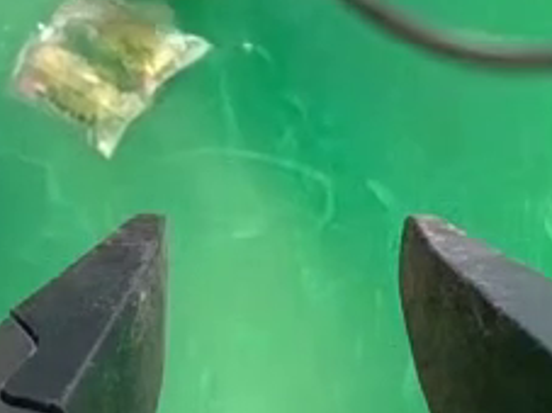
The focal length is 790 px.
**Question:** Tell me how far into the scene the spot at pixel (285, 319) sits, measured from the camera. Report lengths in m.
**Answer:** 0.299 m

**Question:** Please report the distance between the lens and the spot at pixel (3, 341). Report lengths in m.
**Answer:** 0.071 m

**Question:** Does the spot at pixel (154, 210) lie beyond 0.2 m of the camera?
**Answer:** yes

**Question:** Depth to the spot at pixel (156, 132), please. Report lengths in m.
**Answer:** 0.336 m

**Question:** In this picture, how far from the camera is the spot at pixel (382, 273) (m)?
**Answer:** 0.298 m

**Question:** Work out how far the spot at pixel (285, 319) is from the spot at pixel (382, 273). Report lengths in m.
**Answer:** 0.040 m

**Question:** is the spot at pixel (212, 117) closer than 0.5 m to the camera
**Answer:** yes

